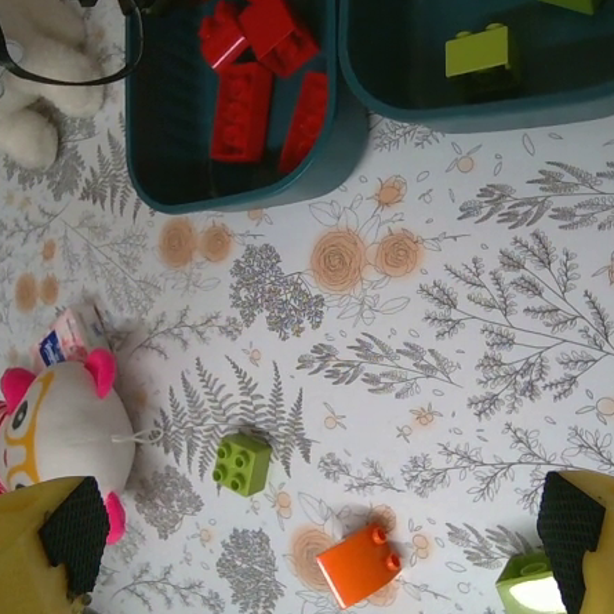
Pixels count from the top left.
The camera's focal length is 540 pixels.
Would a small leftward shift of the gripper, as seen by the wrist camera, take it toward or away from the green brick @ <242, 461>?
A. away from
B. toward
B
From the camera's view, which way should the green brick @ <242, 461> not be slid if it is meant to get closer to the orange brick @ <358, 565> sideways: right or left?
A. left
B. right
A
